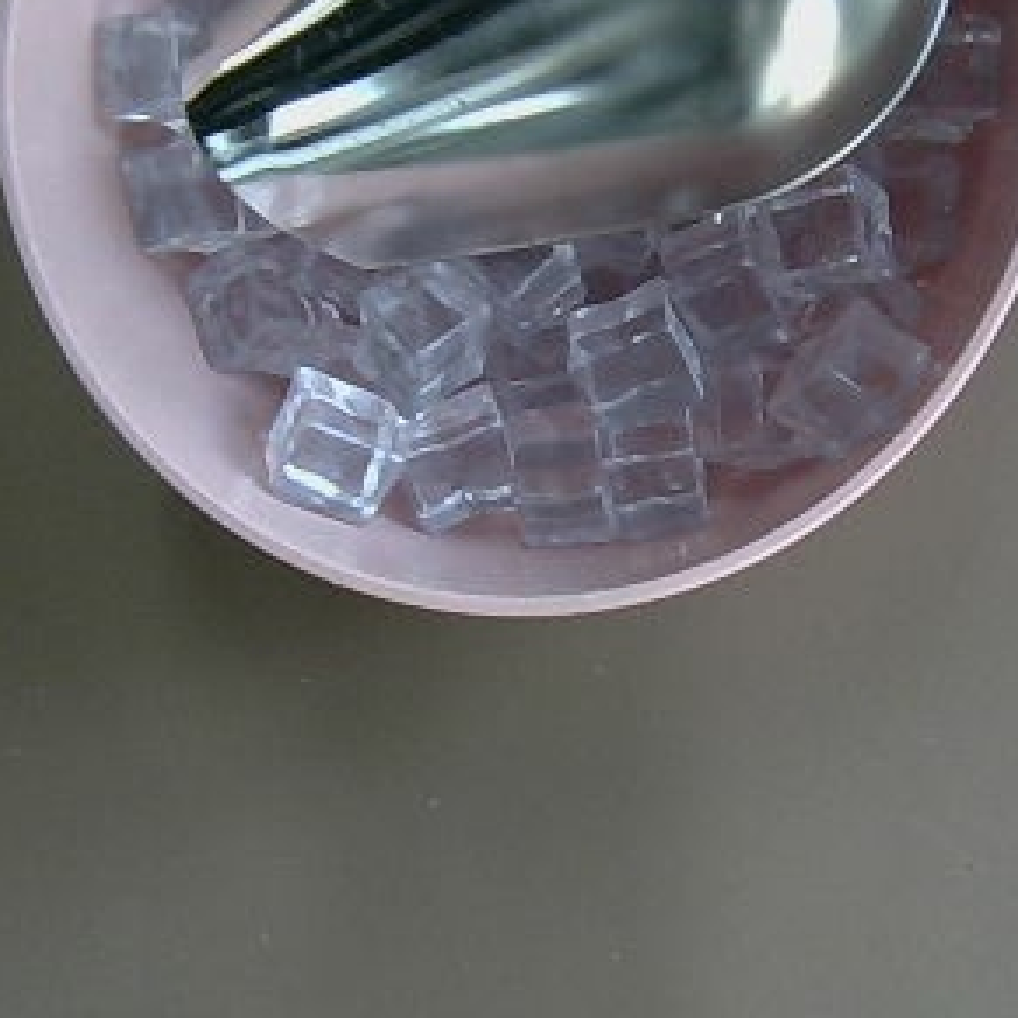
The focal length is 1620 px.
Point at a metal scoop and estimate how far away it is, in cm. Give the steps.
Position in the image: (596, 22)
Opposite edges: (211, 38), (928, 38)
Apparent size = 928 - 211 = 717 px
True size ≈ 14.5 cm
Distance = focal length * true size / apparent size = 1620 * 14.5 / 717 = 32.8 cm
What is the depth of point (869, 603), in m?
0.398
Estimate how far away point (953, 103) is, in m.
0.324
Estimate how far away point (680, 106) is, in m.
0.304
